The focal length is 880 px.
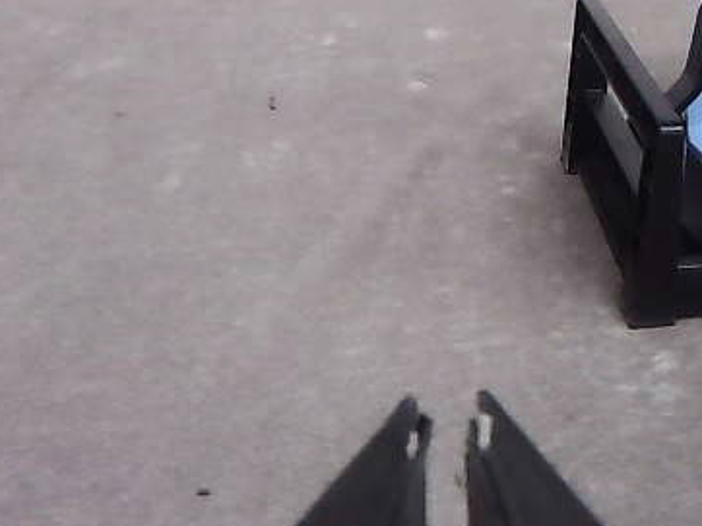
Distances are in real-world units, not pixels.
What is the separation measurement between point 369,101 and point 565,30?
0.500ft

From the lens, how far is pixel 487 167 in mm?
400

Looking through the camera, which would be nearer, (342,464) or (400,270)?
(342,464)

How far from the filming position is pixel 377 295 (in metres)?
0.328

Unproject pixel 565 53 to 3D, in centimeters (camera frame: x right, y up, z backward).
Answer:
(12.5, 12.3, -50.2)

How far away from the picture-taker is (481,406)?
10.21 inches

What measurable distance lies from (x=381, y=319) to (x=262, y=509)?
0.285 ft

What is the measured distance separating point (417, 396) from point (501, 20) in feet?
1.104

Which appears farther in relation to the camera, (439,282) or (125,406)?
(439,282)

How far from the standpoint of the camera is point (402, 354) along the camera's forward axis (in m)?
0.302

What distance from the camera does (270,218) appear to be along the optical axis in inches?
14.80

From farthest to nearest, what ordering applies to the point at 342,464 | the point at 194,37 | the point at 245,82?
the point at 194,37 → the point at 245,82 → the point at 342,464

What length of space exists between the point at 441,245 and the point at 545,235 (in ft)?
0.142

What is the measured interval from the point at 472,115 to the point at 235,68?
0.145 m

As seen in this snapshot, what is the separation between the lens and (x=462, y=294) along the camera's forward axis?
12.84 inches

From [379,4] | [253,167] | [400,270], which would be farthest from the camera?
[379,4]

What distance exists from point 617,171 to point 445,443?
130 millimetres

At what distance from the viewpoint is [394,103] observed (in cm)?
45.9

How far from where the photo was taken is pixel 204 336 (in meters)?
0.316

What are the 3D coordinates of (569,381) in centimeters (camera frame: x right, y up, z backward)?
(7.1, -3.9, -28.5)

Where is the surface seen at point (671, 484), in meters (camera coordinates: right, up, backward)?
(0.092, -0.064, -0.249)

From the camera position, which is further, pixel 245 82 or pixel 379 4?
pixel 379 4

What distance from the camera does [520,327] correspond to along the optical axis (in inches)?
12.13
